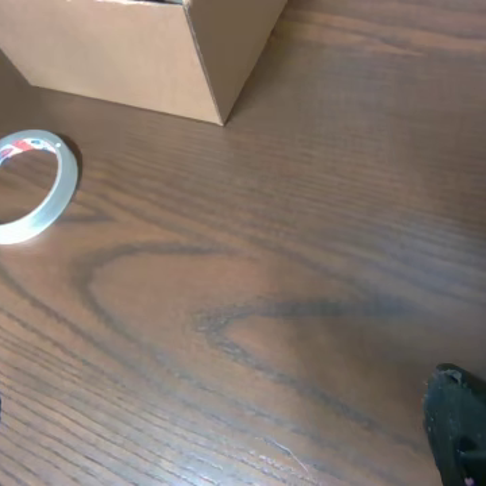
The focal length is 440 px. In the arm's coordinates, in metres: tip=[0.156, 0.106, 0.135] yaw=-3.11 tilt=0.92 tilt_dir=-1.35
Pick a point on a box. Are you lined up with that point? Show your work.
Box: at (159, 56)
Where the gripper would land, going straight down: (278, 436)
Error right in the picture ≈ -0.053 m
Error up in the picture ≈ 0.217 m
Picture right, in the arm's axes = (cos(yaw), sin(yaw)) = (cos(-3.11), sin(-3.11)) = (-1.000, -0.032)
Picture up, in the arm's axes = (-sin(yaw), cos(yaw)) = (0.032, -1.000)
Move = error right · picture right + error up · picture up = -0.053 · (-1.000, -0.032) + 0.217 · (0.032, -1.000) = (0.060, -0.215) m
Goal = tip + move = (0.156, 0.106) + (0.060, -0.215) = (0.216, -0.109) m
Distance to move = √(0.060² + (-0.215)²) = 0.223 m
Lined up (within 0.02 m)? 0.223 ≥ 0.02, so no
